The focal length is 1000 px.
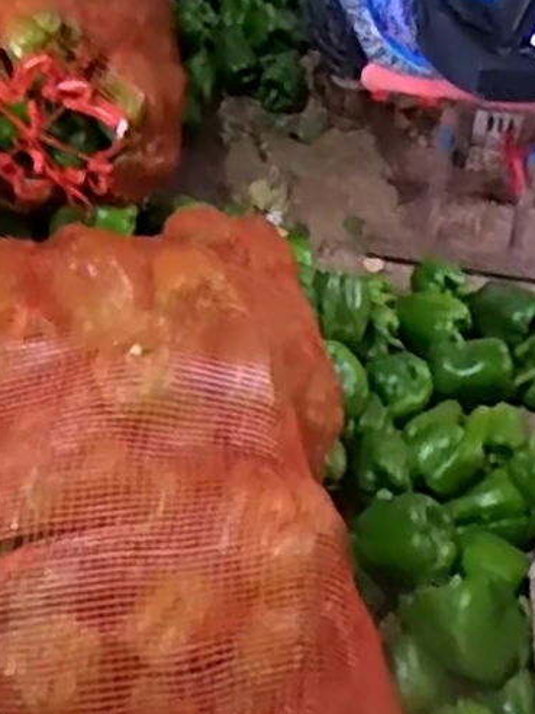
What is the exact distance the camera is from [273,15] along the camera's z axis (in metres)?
2.011

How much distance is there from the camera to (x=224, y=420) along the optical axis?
32.83 inches

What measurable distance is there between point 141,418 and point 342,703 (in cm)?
26.8

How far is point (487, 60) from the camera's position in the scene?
1.151 m

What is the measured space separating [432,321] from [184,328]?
54.8 cm

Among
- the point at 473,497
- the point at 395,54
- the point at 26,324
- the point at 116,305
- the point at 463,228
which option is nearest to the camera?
the point at 26,324

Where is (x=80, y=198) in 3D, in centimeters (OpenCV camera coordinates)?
(-27.9, -23.7, 147.3)

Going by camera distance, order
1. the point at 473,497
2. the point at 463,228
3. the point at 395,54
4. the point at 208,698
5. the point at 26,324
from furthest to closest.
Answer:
1. the point at 463,228
2. the point at 395,54
3. the point at 473,497
4. the point at 26,324
5. the point at 208,698

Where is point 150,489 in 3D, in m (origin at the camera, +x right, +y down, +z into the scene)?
(-0.093, 0.104, 0.804)

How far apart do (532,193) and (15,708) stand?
1.077m

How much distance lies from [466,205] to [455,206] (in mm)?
23

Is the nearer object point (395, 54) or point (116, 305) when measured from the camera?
point (116, 305)

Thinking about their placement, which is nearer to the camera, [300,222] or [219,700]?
[219,700]

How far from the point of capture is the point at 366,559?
104.5cm

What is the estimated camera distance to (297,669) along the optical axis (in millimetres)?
793

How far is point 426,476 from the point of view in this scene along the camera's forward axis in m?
1.145

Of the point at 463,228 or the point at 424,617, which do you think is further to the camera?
the point at 463,228

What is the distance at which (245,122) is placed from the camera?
76.13 inches

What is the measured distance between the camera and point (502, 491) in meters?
1.132

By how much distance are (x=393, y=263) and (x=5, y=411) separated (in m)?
0.882

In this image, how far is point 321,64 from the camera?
205.1 cm

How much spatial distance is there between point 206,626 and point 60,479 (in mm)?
159

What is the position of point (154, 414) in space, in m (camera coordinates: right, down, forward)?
(-0.089, 0.045, 0.796)
